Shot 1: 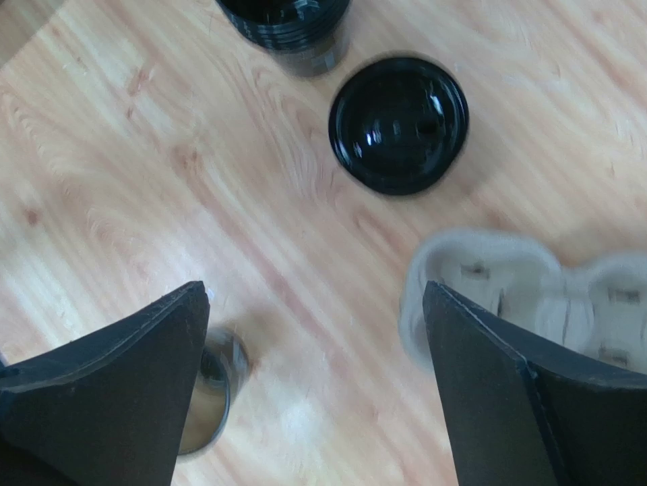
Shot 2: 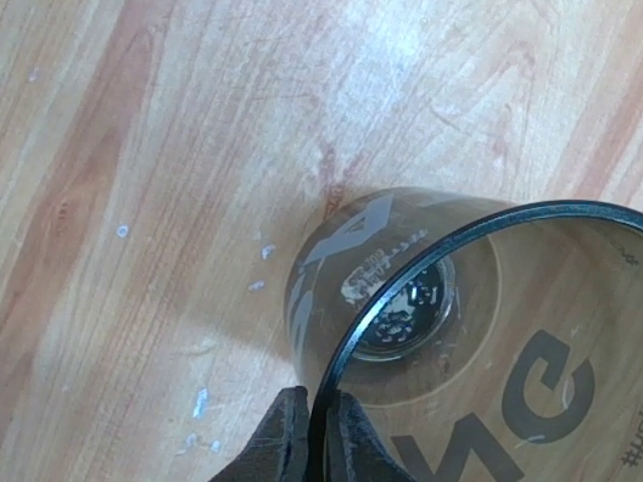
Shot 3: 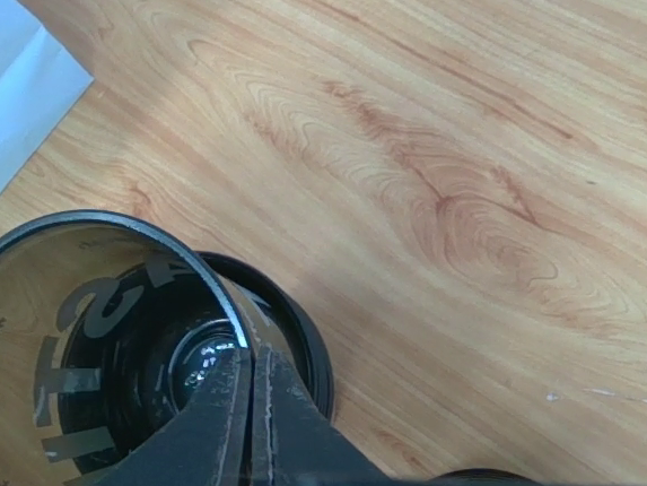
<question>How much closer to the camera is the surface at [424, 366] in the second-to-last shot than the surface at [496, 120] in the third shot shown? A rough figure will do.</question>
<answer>15 centimetres</answer>
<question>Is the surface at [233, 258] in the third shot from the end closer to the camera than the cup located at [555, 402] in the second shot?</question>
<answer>no</answer>
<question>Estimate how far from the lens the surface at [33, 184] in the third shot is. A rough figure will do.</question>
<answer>40 centimetres</answer>
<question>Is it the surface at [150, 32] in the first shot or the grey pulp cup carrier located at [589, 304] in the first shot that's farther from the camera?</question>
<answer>the surface at [150, 32] in the first shot</answer>
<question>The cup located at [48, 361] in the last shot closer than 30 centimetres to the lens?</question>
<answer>yes</answer>
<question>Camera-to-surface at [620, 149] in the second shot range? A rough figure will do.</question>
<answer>25 centimetres</answer>
